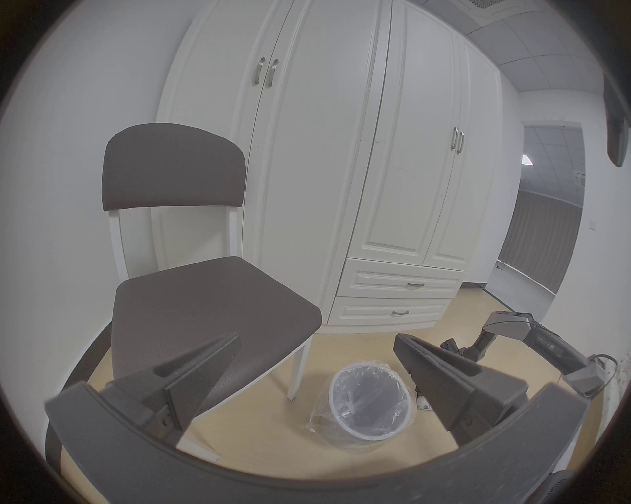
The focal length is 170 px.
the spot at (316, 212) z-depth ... 59 cm
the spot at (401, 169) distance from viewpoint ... 56 cm
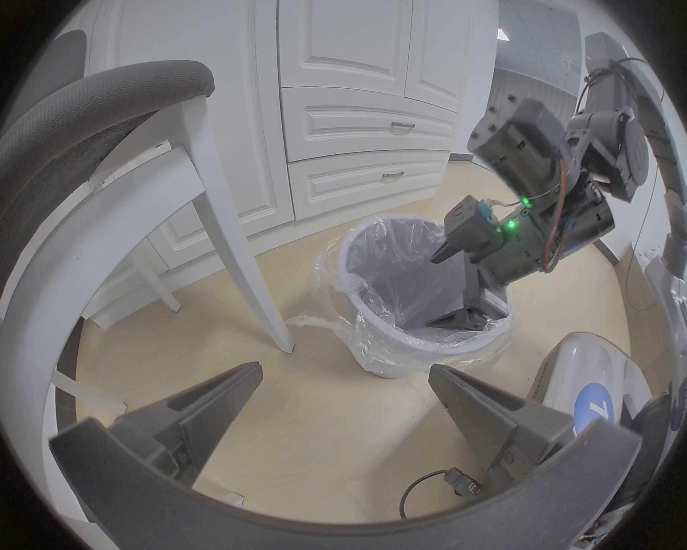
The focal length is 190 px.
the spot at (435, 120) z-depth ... 54 cm
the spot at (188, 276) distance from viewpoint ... 46 cm
